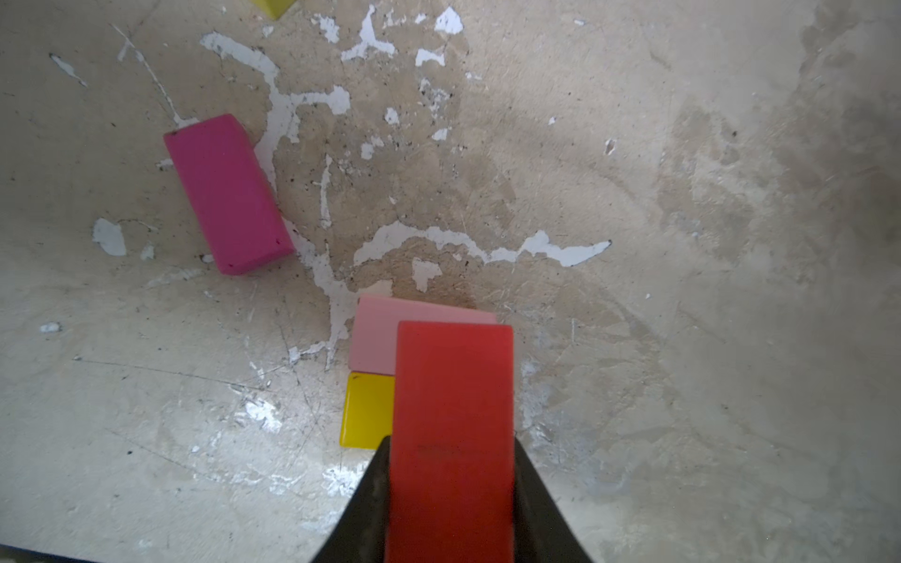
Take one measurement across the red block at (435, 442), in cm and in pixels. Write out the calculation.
Real size ≈ 2.9 cm
Edges: (391, 442), (513, 443)
Size in the image = √((513 - 391)² + (443 - 442)²) = 122 px
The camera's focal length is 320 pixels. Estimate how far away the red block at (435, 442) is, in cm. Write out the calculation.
Distance from the camera = focal length × real size / size in the image = 320 × 2.9 / 122 = 7.6 cm
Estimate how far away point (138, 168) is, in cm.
14.4
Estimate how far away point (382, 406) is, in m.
0.128
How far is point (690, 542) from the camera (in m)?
0.184
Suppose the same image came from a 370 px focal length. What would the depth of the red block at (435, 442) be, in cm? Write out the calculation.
Distance from the camera = focal length × real size / size in the image = 370 × 2.9 / 122 = 8.8 cm
